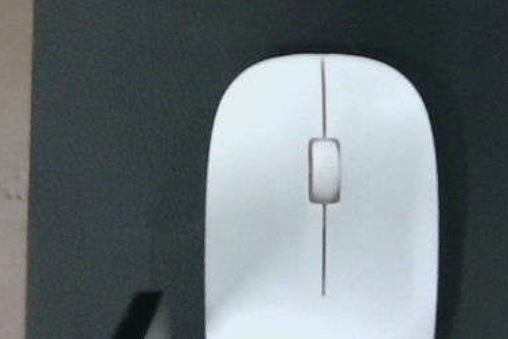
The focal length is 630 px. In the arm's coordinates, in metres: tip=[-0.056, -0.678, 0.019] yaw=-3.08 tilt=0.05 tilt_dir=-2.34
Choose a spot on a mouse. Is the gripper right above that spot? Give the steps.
Mouse: at (321, 217)
Going straight down, the gripper lands at: (336, 307)
Offset right in the picture ~ -0.004 m
Offset up in the picture ~ 0.025 m
Picture right, in the arm's axes = (cos(yaw), sin(yaw)) = (cos(-3.08), sin(-3.08)) = (-0.998, -0.062)
Picture up, in the arm's axes = (-sin(yaw), cos(yaw)) = (0.062, -0.998)
Move = offset right * picture right + offset up * picture up = -0.004 * (-0.998, -0.062) + 0.025 * (0.062, -0.998) = (0.006, -0.025) m
New position = tip + move = (-0.056, -0.678) + (0.006, -0.025) = (-0.050, -0.703) m
Length of the move = sqrt(0.006**2 + (-0.025)**2) = 0.026 m
Lined up (within 0.02 m)? 0.026 >= 0.02, so no
